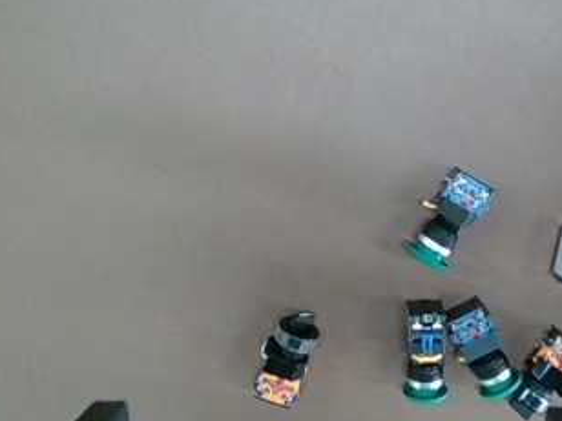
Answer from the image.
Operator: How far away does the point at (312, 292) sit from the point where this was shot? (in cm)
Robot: 59.3 cm
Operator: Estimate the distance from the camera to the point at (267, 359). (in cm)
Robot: 58.3 cm
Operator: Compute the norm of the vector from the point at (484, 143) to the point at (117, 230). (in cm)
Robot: 30.4 cm
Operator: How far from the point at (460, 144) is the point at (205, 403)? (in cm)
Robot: 30.7 cm
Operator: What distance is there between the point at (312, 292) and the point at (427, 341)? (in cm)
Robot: 10.3 cm
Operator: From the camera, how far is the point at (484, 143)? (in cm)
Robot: 54.9 cm
